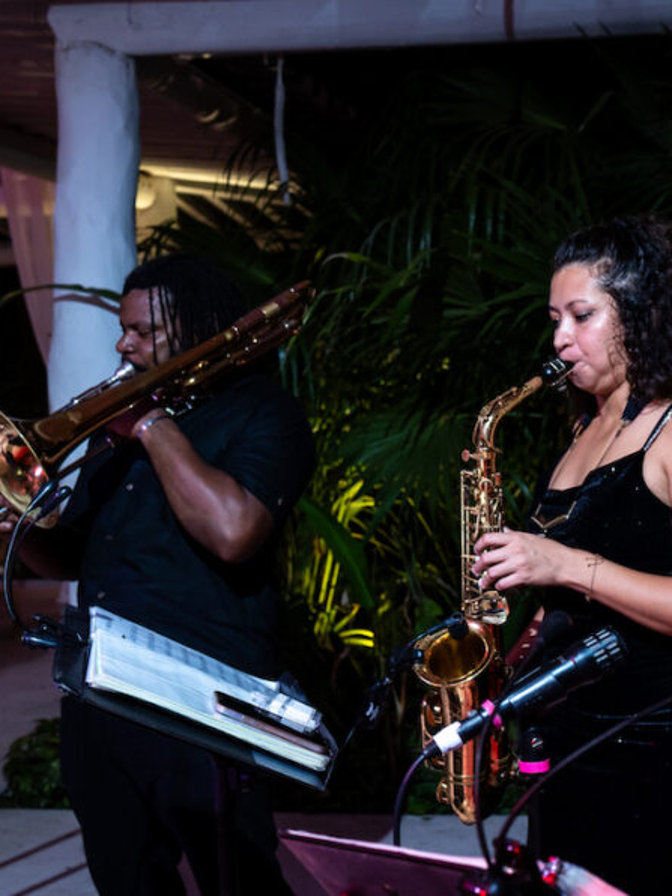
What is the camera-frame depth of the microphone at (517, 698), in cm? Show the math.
Opposite edges: (426, 755), (618, 633)
Actual size across the view ~ 27.5 cm
Size in the image = sqrt((618 - 426)**2 + (755 - 633)**2) = 227 px
Focal length ~ 1170 px
Depth = focal length * actual size / size in the image = 1170 * 27.5 / 227 = 141.7 cm
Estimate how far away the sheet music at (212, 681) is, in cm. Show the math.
Opposite edges: (88, 639), (333, 742)
Actual size across the view ~ 36.8 cm
Size in the image = sqrt((333 - 88)**2 + (742 - 639)**2) = 266 px
Depth = focal length * actual size / size in the image = 1170 * 36.8 / 266 = 161.9 cm
